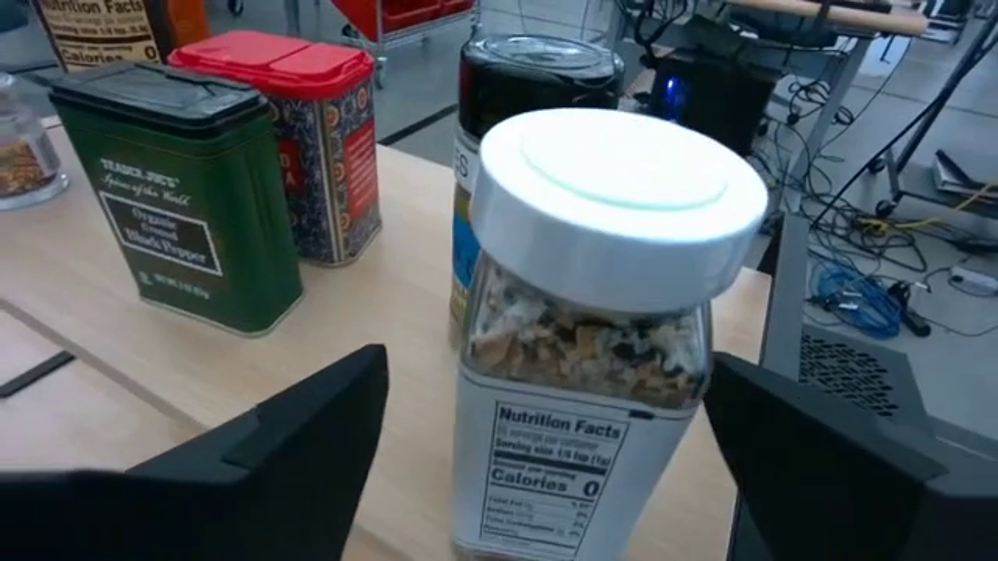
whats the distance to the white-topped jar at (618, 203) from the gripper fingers 5.1 cm
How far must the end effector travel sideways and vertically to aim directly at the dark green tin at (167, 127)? left: 10.4 cm, up: 4.8 cm
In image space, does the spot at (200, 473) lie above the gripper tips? no
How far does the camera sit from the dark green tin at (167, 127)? 14.0 cm
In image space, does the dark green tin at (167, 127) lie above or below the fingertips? above
